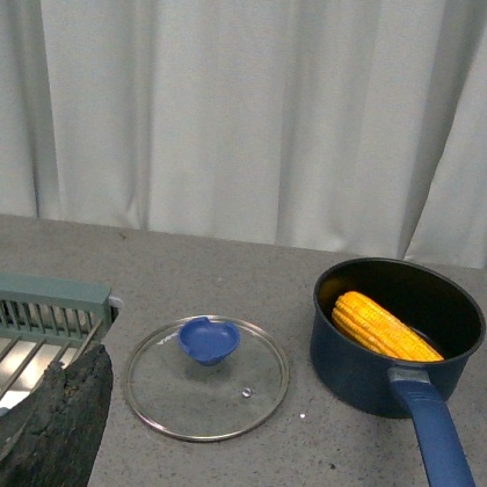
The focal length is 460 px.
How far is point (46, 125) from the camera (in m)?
0.681
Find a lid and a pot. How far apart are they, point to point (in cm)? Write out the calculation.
Lid: at (193, 399), depth ≈ 45.4 cm
Pot: at (386, 386), depth ≈ 41.5 cm
Difference in the image plane ≈ 18.1 cm
Depth difference = 45.4 − 41.5 = 3.9 cm
Distance = √(difference in the image plane² + depth difference²) = √(18.1² + 3.9²) = 18.5 cm
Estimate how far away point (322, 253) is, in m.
0.703
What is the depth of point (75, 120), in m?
0.634
